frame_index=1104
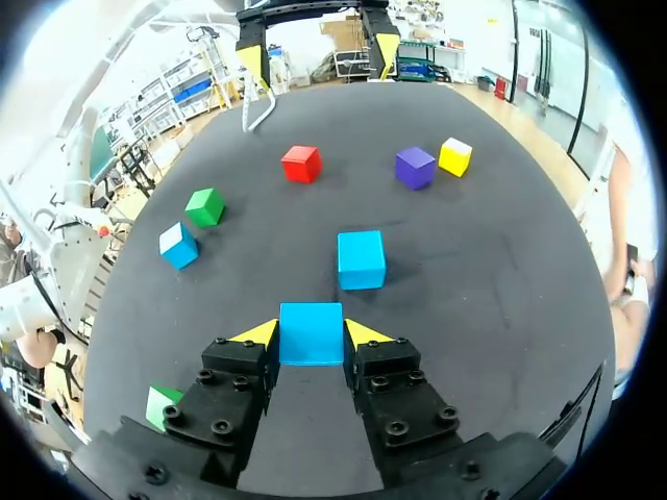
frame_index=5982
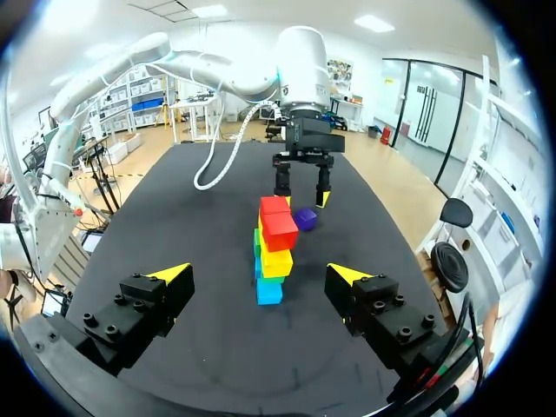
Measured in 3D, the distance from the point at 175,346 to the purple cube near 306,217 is 302 millimetres.
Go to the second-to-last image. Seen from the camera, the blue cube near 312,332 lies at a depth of 96 millimetres.
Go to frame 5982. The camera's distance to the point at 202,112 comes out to 3544 millimetres.
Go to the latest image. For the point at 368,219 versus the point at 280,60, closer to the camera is the point at 280,60.
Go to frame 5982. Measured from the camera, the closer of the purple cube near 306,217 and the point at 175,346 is the point at 175,346.
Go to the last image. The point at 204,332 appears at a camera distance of 184 millimetres.
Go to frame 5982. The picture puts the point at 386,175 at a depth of 2265 millimetres.
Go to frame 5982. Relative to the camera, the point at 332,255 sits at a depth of 300 millimetres.
